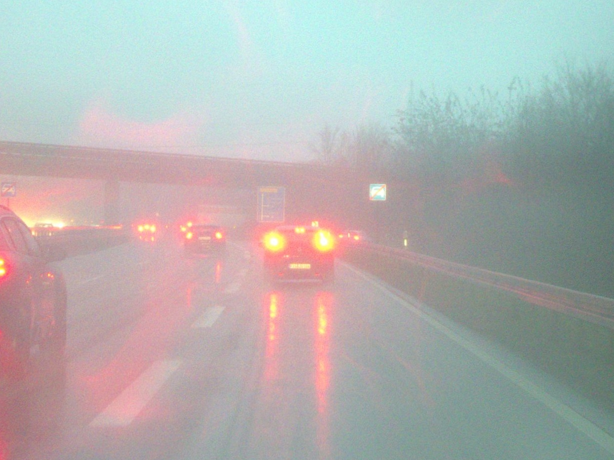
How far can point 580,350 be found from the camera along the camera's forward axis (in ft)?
61.9

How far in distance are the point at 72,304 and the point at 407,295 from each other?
4939cm

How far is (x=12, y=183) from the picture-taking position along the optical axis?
210 feet

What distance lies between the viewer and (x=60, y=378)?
48.2ft

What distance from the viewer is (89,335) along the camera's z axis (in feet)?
48.1

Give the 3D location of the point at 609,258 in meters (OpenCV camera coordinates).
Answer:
(8.94, 0.85, 50.47)

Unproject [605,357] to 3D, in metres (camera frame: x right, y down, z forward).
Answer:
(3.27, 1.39, 18.69)

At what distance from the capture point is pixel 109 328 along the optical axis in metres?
14.8

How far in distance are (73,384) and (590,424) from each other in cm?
464

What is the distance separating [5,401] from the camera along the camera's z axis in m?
14.7

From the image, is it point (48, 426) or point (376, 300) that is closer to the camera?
point (48, 426)

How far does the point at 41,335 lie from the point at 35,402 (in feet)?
1.91

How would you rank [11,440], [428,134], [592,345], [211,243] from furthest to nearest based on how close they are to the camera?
[211,243], [428,134], [592,345], [11,440]

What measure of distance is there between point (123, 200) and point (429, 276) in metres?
11.8

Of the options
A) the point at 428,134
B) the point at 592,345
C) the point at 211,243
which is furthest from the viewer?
the point at 211,243

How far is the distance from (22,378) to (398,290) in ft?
162

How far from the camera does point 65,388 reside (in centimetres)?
1469

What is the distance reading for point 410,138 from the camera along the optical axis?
6365 cm

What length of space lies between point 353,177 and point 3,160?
42.6ft

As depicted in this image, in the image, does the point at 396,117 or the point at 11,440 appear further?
the point at 396,117

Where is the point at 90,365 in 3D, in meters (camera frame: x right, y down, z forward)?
(-1.86, 1.16, 14.76)

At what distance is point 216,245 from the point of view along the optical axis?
7028cm
